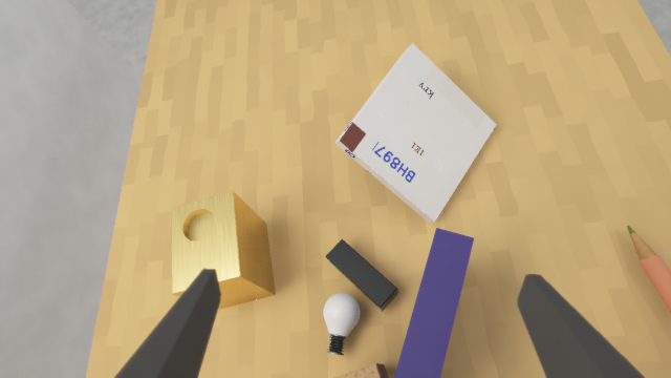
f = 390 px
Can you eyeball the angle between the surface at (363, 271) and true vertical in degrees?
roughly 90 degrees
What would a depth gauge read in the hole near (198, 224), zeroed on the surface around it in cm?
roughly 0.8 cm
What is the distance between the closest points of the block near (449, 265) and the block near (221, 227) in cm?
roughly 12.1 cm
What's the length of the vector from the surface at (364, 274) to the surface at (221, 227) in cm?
roughly 11.9 cm
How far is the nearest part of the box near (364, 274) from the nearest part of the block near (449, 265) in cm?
roughly 1.9 cm
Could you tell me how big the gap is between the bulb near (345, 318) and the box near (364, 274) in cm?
roughly 0.8 cm
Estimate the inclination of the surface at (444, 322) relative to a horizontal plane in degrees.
roughly 0 degrees
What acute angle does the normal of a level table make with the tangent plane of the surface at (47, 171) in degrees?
roughly 0 degrees
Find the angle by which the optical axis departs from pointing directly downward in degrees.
roughly 27 degrees
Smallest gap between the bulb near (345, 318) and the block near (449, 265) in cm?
roughly 4.2 cm
